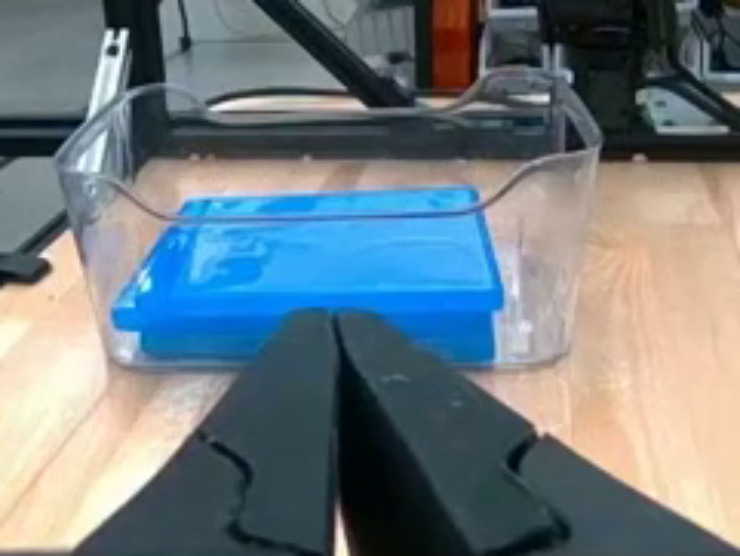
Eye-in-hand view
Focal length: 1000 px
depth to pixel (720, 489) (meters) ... 0.396
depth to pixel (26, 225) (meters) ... 2.987
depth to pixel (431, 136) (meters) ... 0.751
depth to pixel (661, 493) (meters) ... 0.394
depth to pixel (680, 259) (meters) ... 0.578
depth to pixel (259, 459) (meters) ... 0.072
